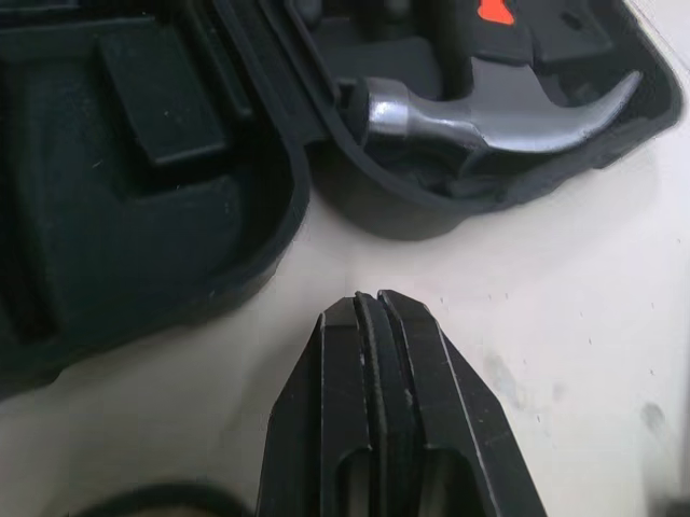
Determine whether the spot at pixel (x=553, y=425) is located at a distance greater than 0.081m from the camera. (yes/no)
yes
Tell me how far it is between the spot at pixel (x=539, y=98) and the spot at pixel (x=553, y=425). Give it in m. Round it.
~0.10m
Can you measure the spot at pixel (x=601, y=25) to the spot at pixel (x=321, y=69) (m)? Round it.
~0.13m
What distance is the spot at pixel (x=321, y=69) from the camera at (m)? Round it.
~0.11m
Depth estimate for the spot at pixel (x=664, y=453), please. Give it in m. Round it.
~0.12m
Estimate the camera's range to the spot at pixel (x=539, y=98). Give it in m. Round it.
~0.13m
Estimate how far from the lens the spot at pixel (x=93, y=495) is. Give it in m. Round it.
~0.09m
